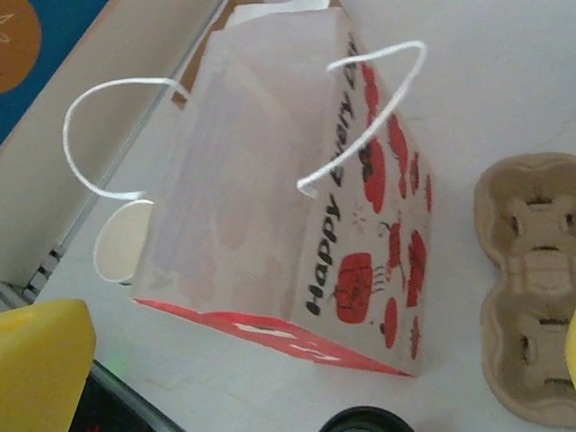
Q: Copying the photo's arrangement of the open cup at (119, 242) and the lidded coffee cup at (362, 428) onto a shelf, which side would the lidded coffee cup at (362, 428) occupy, right or left?
A: right
Q: If you cut out the open cup at (119, 242) and the lidded coffee cup at (362, 428) and pasted them in a row keeping their left-to-right order, which would be leftmost, the open cup at (119, 242) or the lidded coffee cup at (362, 428)?
A: the open cup
Q: For a loop over y counting down from height-1 in top-left-origin pixel coordinates, which is reached first, the open cup at (119, 242) or the lidded coffee cup at (362, 428)?
A: the lidded coffee cup
Q: To stretch a string straight from the camera to one object, which needs the longer string, the open cup at (119, 242) or the lidded coffee cup at (362, 428)?
A: the open cup
Q: If the open cup at (119, 242) and the lidded coffee cup at (362, 428) were towed in a line straight toward the camera, would the open cup at (119, 242) be in front?
A: no
